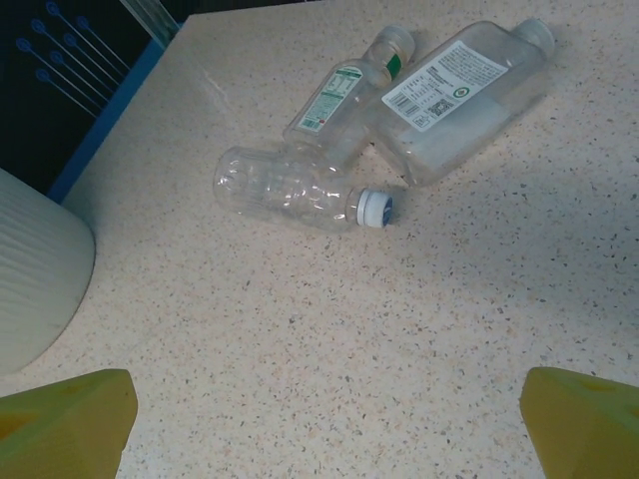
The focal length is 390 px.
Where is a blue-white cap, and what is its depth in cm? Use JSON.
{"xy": [375, 204], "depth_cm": 31.5}
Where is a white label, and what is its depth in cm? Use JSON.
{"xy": [457, 74], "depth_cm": 32.1}
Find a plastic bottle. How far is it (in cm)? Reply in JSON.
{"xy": [320, 134], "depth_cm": 34.5}
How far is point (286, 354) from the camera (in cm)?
32.8
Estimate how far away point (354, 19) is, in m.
0.49
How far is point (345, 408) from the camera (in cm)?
29.0
